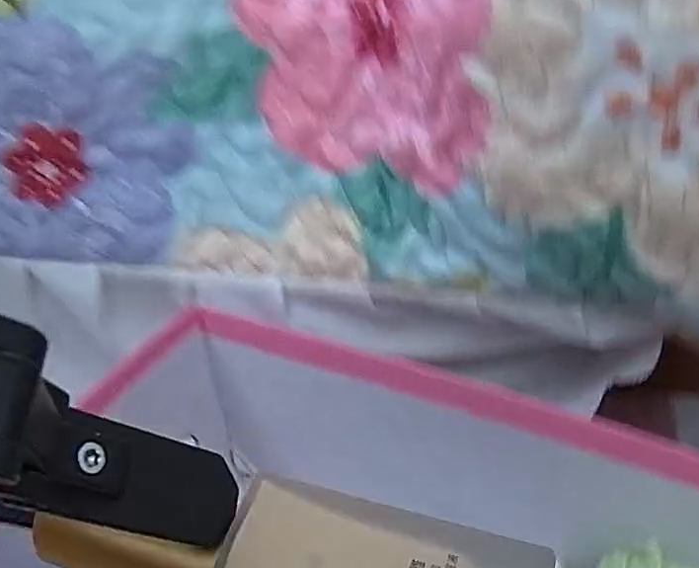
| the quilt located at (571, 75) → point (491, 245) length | 9 cm |
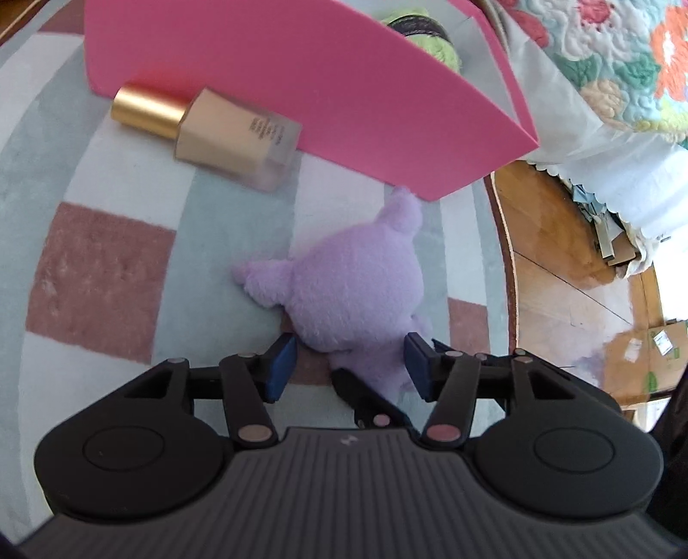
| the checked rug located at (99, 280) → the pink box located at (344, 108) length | 16 cm |
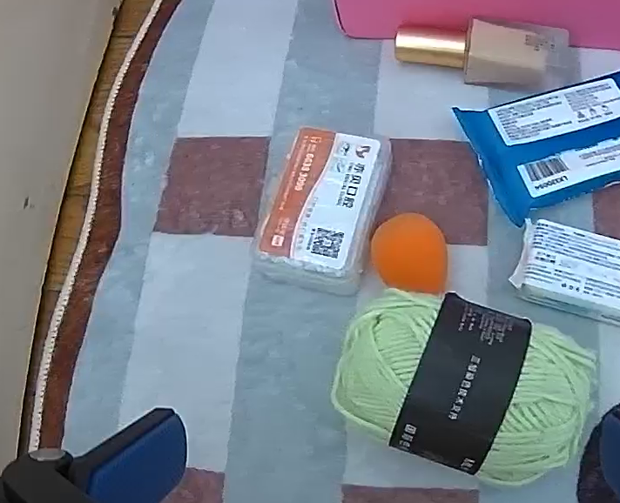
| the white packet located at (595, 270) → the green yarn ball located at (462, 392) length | 12 cm |
